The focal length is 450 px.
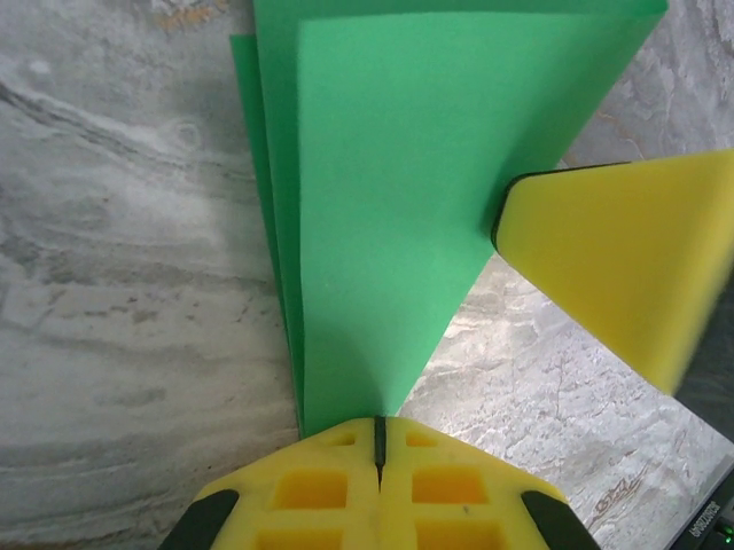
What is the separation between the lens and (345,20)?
6.6cm

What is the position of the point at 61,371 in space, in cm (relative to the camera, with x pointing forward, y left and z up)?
(5.8, 4.1, -1.3)

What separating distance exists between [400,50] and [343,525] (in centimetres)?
6.9

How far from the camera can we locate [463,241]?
91 mm

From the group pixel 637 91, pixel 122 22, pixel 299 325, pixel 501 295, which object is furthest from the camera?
pixel 637 91

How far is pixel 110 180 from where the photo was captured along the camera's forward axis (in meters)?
0.057

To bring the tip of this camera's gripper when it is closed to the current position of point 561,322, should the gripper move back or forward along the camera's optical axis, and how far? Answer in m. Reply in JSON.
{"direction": "forward", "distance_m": 0.043}

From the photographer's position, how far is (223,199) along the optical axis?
67mm

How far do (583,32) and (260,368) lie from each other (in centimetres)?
8.9

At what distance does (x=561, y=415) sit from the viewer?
0.489ft

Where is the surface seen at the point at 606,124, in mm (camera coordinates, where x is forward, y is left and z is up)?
(129, -68, 44)

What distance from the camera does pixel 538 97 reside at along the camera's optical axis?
0.088 metres

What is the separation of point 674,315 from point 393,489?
0.046 m

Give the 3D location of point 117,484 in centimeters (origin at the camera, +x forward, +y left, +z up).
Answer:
(6.6, 3.8, -3.1)

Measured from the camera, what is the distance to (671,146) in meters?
0.160

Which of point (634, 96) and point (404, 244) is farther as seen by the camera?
point (634, 96)

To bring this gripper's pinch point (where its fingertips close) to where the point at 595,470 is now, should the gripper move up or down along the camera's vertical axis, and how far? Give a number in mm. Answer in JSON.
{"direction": "down", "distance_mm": 43}

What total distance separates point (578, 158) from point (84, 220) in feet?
0.387

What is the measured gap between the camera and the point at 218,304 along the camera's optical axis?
70 millimetres

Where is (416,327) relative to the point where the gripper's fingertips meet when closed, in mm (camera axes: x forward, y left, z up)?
(-1, -8, 25)

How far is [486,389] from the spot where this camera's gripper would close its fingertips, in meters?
0.039

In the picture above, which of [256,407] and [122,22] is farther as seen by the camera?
[256,407]

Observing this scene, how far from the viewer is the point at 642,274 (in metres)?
0.064

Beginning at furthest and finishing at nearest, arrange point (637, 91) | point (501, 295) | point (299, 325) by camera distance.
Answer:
point (637, 91) > point (501, 295) > point (299, 325)

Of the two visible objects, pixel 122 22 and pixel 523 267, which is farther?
pixel 523 267

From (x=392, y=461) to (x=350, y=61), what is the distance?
0.062 meters
